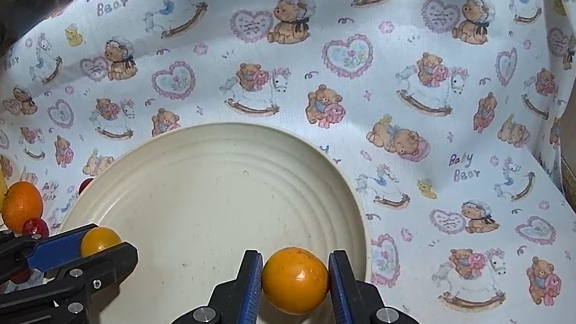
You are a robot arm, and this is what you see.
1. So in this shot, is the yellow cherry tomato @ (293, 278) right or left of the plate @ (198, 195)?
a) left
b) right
b
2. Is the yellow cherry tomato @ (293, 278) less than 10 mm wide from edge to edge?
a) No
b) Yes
a
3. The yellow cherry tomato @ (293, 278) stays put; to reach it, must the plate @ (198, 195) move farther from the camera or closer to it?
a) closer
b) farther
a
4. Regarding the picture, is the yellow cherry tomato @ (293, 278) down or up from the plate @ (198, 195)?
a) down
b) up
a
